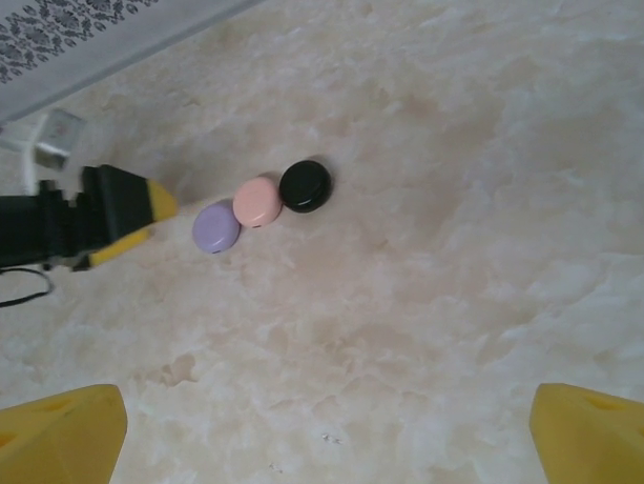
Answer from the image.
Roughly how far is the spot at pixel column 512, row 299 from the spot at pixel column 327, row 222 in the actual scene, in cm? It comes to 16.2 cm.
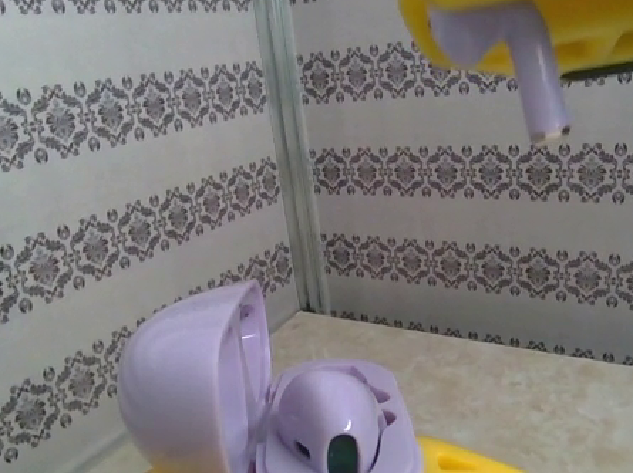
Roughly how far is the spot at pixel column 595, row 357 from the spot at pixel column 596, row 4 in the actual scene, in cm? It comes to 70.9 cm.
